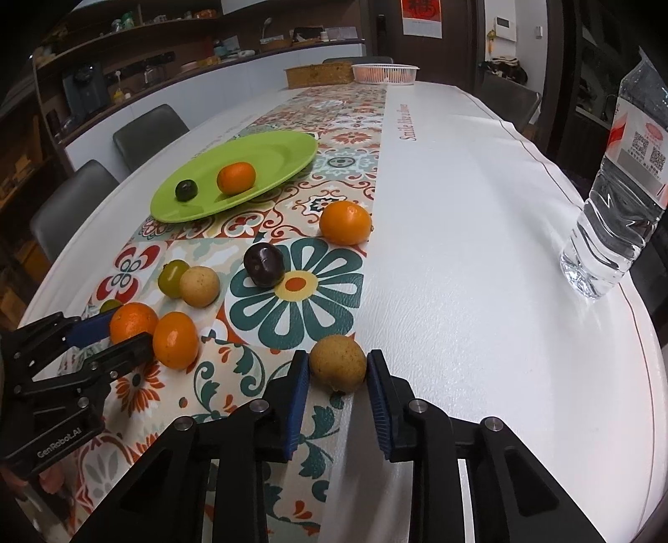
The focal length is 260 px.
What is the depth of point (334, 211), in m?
0.171
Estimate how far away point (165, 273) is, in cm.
15.5
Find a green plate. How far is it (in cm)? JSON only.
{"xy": [277, 155], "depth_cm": 29.1}
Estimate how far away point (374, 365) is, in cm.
10.3
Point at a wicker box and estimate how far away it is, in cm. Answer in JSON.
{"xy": [332, 72], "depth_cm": 72.2}
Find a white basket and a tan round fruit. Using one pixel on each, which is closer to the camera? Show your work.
White basket: pixel (374, 74), depth ~ 69.2 cm
Tan round fruit: pixel (337, 361), depth ~ 10.6 cm
Compare the depths: 10.6 < 69.2
Answer: tan round fruit
